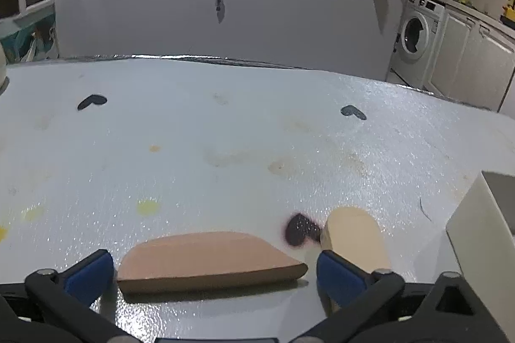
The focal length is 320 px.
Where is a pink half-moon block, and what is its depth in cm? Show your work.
Position in the image: (212, 262)
Endpoints: (209, 232), (213, 291)
Size in the image = √((213 - 209)² + (291 - 232)²) = 59 px
True size ≈ 2.8 cm
Distance from the camera = focal length × true size / size in the image = 320 × 2.8 / 59 = 15.2 cm
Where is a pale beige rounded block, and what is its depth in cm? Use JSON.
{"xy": [355, 239], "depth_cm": 15.5}
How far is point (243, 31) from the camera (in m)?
0.878
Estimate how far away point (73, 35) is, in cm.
90.2
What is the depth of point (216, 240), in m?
0.147
